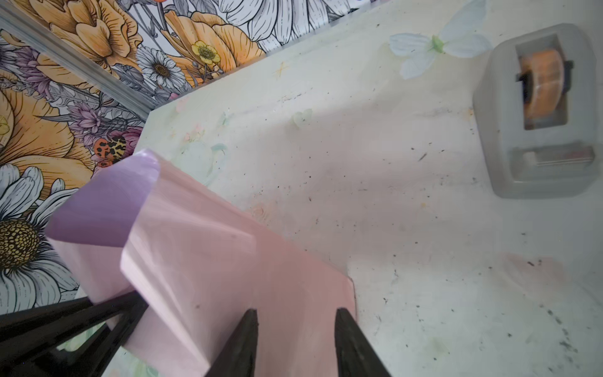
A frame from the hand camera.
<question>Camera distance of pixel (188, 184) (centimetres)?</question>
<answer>8.5</answer>
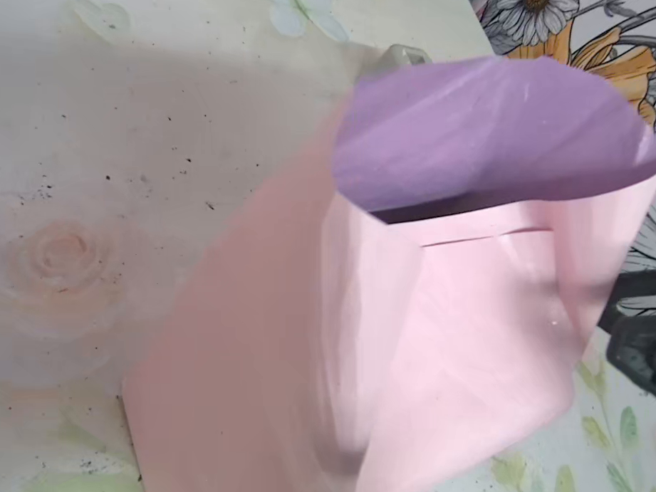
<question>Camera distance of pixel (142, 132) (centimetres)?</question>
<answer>29.7</answer>
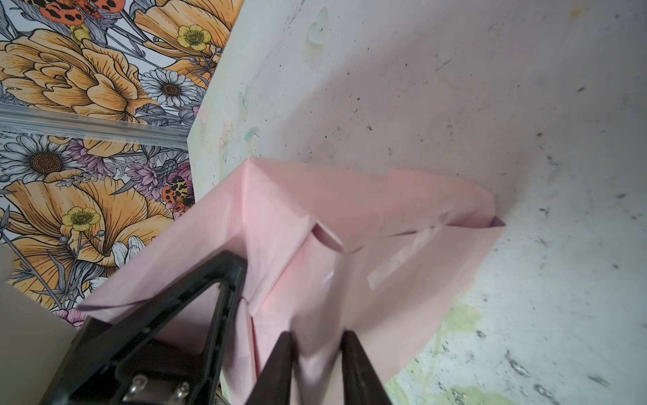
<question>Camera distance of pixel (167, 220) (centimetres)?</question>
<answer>67.7</answer>
